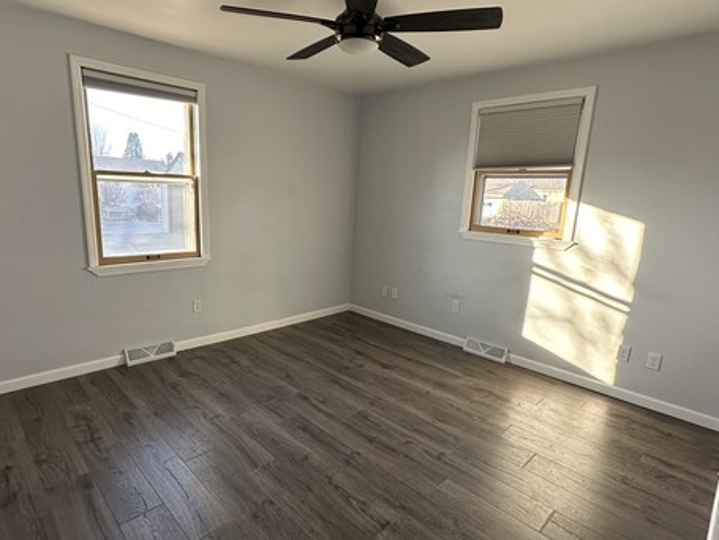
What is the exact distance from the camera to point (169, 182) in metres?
3.35

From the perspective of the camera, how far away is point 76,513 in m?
1.74

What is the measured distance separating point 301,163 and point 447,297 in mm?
2025

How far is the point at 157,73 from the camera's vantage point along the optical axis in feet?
10.2

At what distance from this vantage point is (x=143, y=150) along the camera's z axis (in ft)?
10.4

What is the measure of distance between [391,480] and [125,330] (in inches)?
95.4

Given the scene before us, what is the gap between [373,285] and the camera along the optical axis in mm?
4852

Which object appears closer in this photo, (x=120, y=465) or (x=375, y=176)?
(x=120, y=465)

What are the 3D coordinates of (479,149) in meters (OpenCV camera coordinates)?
(1.07, -1.08, 3.83)

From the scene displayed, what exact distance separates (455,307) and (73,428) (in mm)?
3256

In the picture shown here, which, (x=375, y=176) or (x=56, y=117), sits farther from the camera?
(x=375, y=176)

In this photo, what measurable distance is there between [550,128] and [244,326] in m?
3.23

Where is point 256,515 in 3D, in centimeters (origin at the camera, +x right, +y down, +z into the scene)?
(-47, 112, 182)

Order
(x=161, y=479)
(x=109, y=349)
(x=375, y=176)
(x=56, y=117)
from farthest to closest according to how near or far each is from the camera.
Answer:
1. (x=375, y=176)
2. (x=109, y=349)
3. (x=56, y=117)
4. (x=161, y=479)

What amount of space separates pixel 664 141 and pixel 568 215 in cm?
75

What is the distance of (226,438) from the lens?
2.37 metres

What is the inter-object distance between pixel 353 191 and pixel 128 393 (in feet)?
10.3

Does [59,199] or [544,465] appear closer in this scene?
[544,465]

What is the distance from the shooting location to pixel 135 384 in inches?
115

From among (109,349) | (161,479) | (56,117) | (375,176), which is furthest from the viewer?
(375,176)

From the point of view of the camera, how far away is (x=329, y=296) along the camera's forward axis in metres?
4.92

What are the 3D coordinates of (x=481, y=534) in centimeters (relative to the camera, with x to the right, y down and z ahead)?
(53, 117, 182)

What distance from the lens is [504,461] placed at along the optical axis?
235 cm
